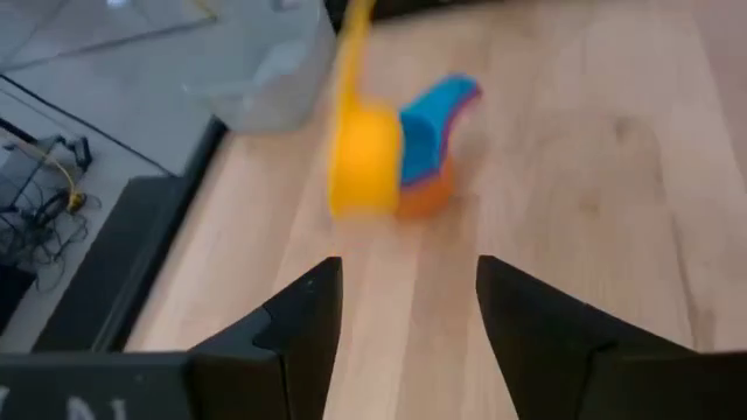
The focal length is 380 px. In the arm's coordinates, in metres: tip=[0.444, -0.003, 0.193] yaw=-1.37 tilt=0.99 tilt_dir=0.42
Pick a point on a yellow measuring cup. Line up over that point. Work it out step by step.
Yellow measuring cup: pixel (367, 141)
Where the gripper would land: (479, 393)
Gap right in the picture: about -0.025 m
Gap up in the picture: about 0.090 m
Picture right, in the arm's axes = (cos(yaw), sin(yaw)) = (cos(-1.37), sin(-1.37)) = (0.199, -0.980)
Picture up, in the arm's axes = (-sin(yaw), cos(yaw)) = (0.980, 0.199)
Move = gap right * picture right + gap up * picture up = -0.025 * (0.199, -0.980) + 0.090 * (0.980, 0.199) = (0.083, 0.042) m
Goal = tip + move = (0.444, -0.003) + (0.083, 0.042) = (0.527, 0.039) m
Length of the move = sqrt(0.083^2 + 0.042^2) = 0.093 m
Lined up before moving (within 0.02 m)? 0.093 >= 0.02, so no
